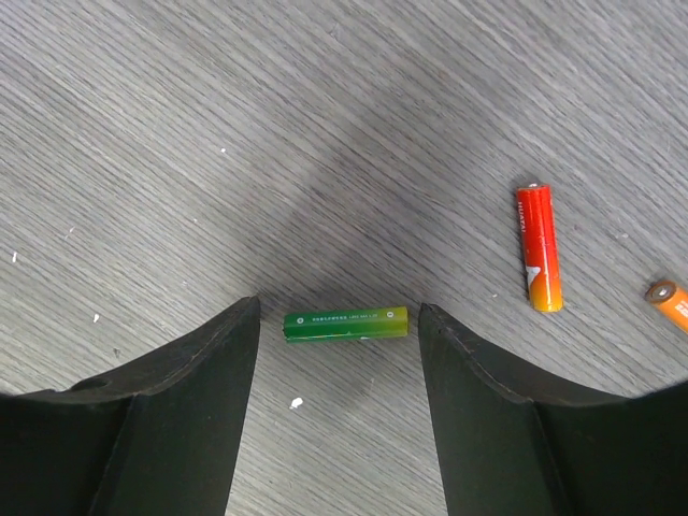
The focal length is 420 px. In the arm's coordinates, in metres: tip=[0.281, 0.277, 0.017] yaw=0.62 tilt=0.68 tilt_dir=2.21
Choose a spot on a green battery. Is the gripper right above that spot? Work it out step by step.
Green battery: at (346, 323)
Spot straight below the gripper: (337, 308)
Offset right in the picture ≈ 0.003 m
Offset up in the picture ≈ -0.005 m
Picture right, in the arm's axes = (cos(yaw), sin(yaw)) = (cos(0.62), sin(0.62)) = (0.814, 0.581)
Picture up, in the arm's axes = (-sin(yaw), cos(yaw)) = (-0.581, 0.814)
Move = offset right × picture right + offset up × picture up = 0.003 × (0.814, 0.581) + (-0.005) × (-0.581, 0.814) = (0.005, -0.002) m
Goal = tip + move = (0.281, 0.277) + (0.005, -0.002) = (0.286, 0.275) m
Distance to move = √(0.005² + (-0.002)²) = 0.005 m
Lined up (within 0.02 m)? 0.005 < 0.02, so yes
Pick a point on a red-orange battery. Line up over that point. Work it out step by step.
Red-orange battery: at (539, 247)
Spot straight below the gripper: (337, 308)
Offset right in the picture ≈ 0.066 m
Offset up in the picture ≈ 0.023 m
Picture right, in the arm's axes = (cos(yaw), sin(yaw)) = (cos(0.62), sin(0.62)) = (0.814, 0.581)
Picture up, in the arm's axes = (-sin(yaw), cos(yaw)) = (-0.581, 0.814)
Move = offset right × picture right + offset up × picture up = 0.066 × (0.814, 0.581) + 0.023 × (-0.581, 0.814) = (0.040, 0.057) m
Goal = tip + move = (0.281, 0.277) + (0.040, 0.057) = (0.321, 0.334) m
Distance to move = √(0.040² + 0.057²) = 0.070 m
Lined up to begin with (within 0.02 m)? 0.070 ≥ 0.02, so no
